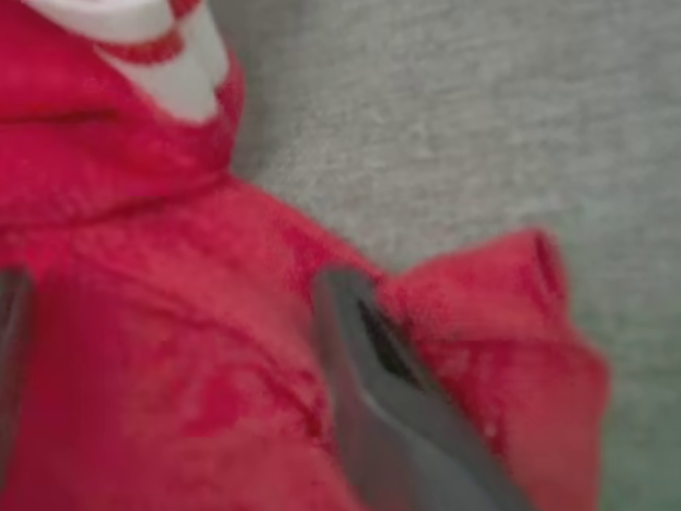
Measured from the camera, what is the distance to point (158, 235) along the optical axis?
102 mm

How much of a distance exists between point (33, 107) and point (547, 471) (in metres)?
0.08

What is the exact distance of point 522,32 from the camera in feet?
0.34

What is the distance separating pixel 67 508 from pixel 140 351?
2.3cm

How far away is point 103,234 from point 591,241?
0.207ft

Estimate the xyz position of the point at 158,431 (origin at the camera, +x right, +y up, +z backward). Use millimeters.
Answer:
(-24, -24, -96)

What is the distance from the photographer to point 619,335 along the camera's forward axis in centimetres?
9.6

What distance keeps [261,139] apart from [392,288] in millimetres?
28

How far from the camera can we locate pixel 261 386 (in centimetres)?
9.7

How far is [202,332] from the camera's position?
9.9 cm

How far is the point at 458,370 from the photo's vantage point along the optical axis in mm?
94

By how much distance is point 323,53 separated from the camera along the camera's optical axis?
0.11 metres

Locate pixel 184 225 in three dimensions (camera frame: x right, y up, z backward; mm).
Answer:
(-22, 4, -103)

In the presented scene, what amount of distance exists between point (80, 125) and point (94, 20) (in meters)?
0.03

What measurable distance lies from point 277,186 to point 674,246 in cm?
4.8

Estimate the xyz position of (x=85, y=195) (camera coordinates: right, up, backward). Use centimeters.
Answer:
(-3.6, 0.9, -9.9)

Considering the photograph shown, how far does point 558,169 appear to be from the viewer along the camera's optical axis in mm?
99

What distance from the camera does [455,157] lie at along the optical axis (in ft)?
0.33
